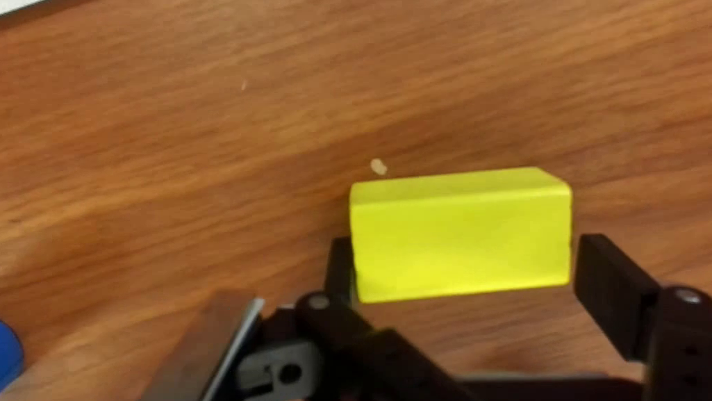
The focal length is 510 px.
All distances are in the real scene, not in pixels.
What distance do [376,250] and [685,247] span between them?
0.112 metres

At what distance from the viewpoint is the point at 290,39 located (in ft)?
0.508

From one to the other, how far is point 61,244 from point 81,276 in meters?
0.013

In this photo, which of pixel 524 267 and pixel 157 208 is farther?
pixel 157 208

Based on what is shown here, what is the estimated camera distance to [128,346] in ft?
0.614

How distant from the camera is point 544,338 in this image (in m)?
0.181

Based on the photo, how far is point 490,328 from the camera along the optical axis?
0.181m

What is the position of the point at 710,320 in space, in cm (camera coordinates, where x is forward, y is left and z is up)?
(10.6, -7.7, -2.6)

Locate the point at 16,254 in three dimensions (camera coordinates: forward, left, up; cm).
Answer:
(17.8, 11.4, -1.8)

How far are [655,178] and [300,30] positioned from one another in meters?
0.124

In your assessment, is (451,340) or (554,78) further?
(451,340)

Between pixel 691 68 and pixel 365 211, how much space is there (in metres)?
0.111

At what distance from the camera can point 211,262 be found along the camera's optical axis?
17.7cm

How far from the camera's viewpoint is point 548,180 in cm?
14.4

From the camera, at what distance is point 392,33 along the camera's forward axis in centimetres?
15.3

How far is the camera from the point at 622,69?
15.4 centimetres

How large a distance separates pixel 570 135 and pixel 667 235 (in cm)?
5.1

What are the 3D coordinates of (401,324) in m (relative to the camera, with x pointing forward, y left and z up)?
(0.182, -0.017, -0.045)

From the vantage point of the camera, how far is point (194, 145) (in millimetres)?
166

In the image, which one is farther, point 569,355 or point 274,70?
point 569,355

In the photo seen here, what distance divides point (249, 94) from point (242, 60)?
0.034ft
